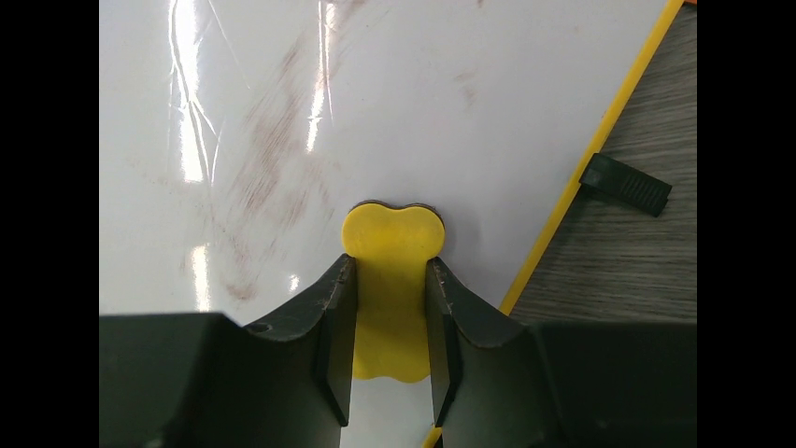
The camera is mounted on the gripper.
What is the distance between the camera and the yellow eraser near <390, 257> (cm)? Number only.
13.1
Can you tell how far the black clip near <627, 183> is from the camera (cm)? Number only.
14.2
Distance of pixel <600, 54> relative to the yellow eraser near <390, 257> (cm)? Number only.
11.2
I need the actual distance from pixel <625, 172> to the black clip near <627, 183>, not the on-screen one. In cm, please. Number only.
0.4
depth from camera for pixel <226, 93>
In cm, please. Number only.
13.8
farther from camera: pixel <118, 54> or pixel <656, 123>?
pixel <656, 123>
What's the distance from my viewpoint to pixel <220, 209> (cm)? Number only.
14.5
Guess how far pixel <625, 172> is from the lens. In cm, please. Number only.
14.1
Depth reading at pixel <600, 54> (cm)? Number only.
13.9
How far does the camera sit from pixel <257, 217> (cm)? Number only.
14.6
